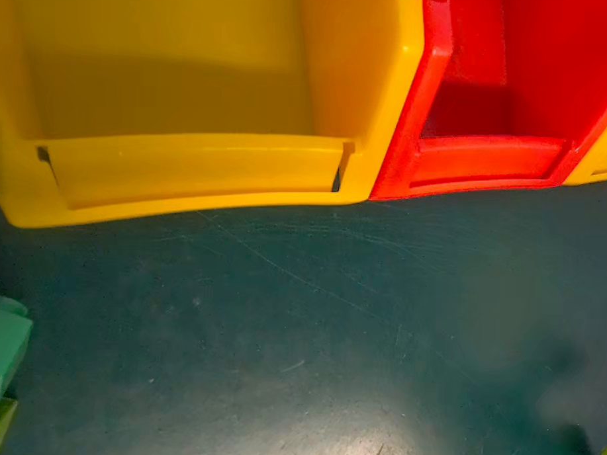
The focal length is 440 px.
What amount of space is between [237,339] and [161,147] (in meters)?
0.09

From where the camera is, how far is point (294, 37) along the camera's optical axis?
0.697 ft

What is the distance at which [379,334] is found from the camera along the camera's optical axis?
0.747 feet

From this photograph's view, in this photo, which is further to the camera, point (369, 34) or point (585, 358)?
point (585, 358)

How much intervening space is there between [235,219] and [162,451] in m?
0.10

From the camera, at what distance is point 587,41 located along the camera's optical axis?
202 millimetres

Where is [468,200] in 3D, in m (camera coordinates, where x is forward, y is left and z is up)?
(0.247, -0.095, 0.015)

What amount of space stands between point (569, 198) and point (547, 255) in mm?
42

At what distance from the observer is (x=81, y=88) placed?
0.19m

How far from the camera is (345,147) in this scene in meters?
0.17

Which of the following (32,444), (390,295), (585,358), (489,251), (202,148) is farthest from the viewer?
(585,358)

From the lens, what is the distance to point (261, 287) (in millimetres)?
210

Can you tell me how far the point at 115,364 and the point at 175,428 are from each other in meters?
0.04

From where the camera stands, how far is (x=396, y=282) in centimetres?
23.1

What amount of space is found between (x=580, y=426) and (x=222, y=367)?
10.30 inches

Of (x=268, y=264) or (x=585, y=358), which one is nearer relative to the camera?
(x=268, y=264)

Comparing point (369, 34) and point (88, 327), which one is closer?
point (369, 34)

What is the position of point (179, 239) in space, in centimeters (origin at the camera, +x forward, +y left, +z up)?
(20.0, 4.8, -0.6)

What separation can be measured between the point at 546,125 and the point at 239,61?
6.14 inches

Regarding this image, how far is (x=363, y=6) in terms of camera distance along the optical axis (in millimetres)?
162

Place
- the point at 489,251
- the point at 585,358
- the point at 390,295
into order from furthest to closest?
the point at 585,358 > the point at 489,251 > the point at 390,295

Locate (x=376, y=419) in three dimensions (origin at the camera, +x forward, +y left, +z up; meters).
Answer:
(0.227, -0.039, -0.097)

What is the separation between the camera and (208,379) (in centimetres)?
20.2
